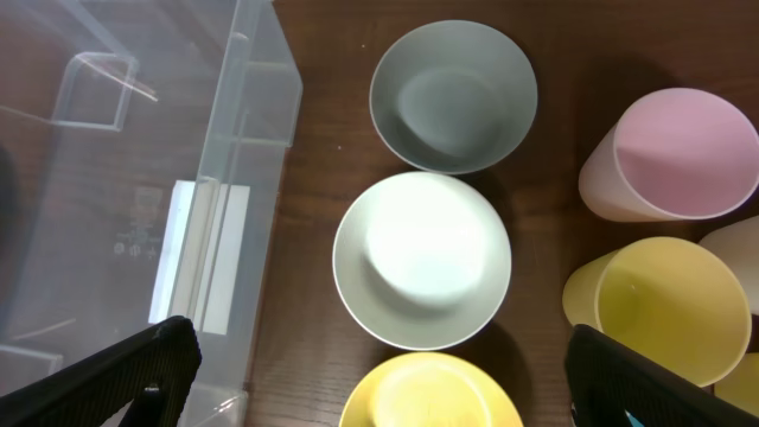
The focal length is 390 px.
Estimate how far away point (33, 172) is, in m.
0.36
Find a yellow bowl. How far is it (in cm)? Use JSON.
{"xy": [425, 389], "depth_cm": 28.3}
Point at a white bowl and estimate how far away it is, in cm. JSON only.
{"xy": [422, 249], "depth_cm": 30.1}
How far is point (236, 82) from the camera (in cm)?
20.3
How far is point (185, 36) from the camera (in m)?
0.31
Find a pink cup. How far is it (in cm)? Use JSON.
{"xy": [670, 170], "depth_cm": 26.9}
